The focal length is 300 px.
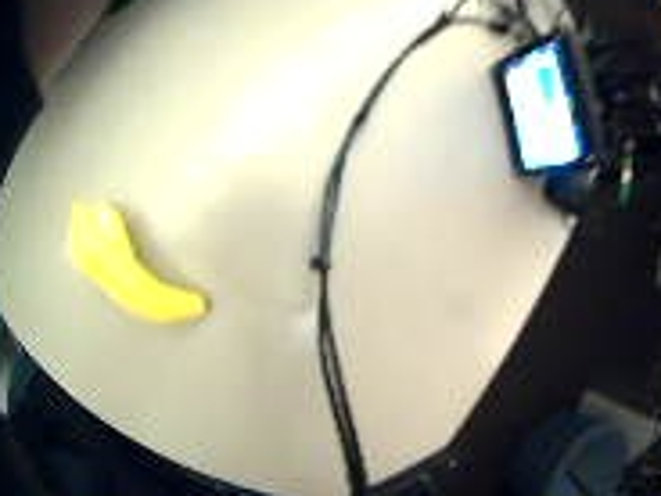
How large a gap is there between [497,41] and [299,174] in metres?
0.251

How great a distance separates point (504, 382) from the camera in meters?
0.253

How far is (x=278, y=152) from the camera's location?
0.206 m

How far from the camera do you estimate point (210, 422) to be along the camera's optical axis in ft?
0.696

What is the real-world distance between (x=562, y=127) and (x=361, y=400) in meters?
0.285

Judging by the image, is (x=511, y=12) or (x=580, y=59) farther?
(x=511, y=12)

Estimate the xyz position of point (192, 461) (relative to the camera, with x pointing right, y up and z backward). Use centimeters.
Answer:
(-14.1, -19.2, -21.0)

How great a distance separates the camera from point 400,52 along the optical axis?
209mm

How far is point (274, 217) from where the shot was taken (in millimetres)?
210

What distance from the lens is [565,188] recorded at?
8.79 inches

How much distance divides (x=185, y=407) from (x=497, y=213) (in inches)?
12.79

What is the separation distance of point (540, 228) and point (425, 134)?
0.161 metres

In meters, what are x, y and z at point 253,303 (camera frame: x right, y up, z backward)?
(-0.058, -0.040, -0.213)

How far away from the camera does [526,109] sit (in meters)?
0.196

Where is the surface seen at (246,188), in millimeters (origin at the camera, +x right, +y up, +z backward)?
(-61, 41, -205)

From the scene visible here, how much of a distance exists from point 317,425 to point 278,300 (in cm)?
12.0

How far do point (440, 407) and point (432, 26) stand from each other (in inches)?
14.58

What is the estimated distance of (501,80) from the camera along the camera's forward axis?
21.2 centimetres

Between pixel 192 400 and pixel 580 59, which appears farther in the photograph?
pixel 192 400

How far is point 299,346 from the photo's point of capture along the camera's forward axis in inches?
8.71

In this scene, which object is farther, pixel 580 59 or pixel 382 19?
pixel 382 19
